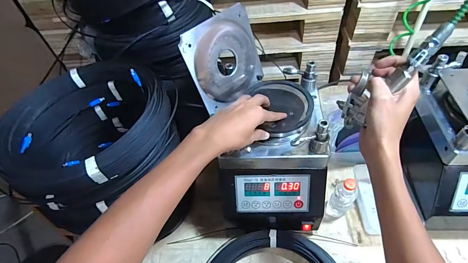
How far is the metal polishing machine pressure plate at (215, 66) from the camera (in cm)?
54.9
